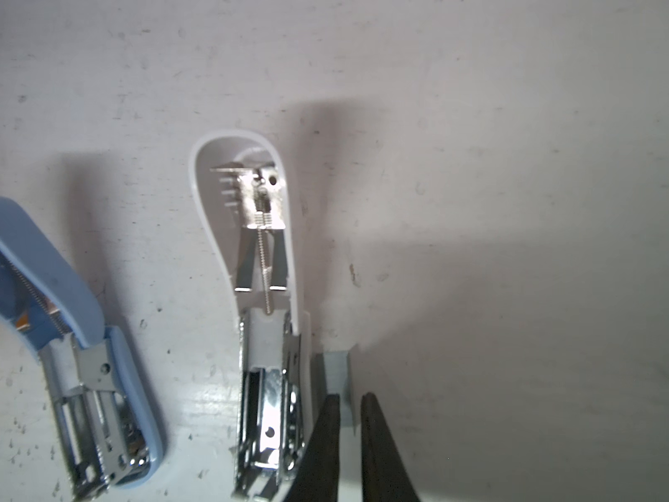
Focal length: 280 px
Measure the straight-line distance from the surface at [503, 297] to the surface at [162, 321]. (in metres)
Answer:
0.132m
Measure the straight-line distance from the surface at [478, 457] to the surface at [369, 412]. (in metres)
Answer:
0.049m
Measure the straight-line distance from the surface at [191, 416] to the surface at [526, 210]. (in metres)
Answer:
0.147m
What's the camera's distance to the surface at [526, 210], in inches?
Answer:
3.7in
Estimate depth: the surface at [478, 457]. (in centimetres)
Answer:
9.7cm
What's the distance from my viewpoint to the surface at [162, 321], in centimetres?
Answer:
12.0cm
